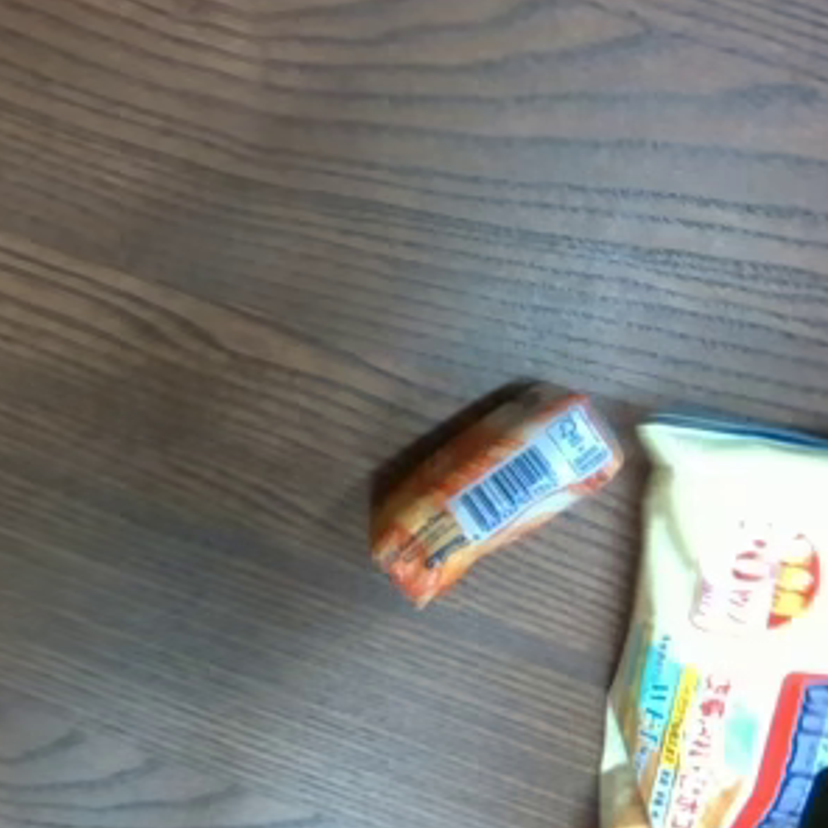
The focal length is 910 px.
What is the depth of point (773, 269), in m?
0.287
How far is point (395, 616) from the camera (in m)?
0.317
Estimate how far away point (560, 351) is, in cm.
29.6
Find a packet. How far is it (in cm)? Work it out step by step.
Location: (532, 457)
Opposite edges: (377, 562), (598, 414)
Span in the image = √((598 − 377)² + (562 − 414)²) = 266 px
True span ≈ 7.4 cm
Distance = focal length × true span ÷ span in the image = 910 × 7.4 ÷ 266 = 25.3 cm
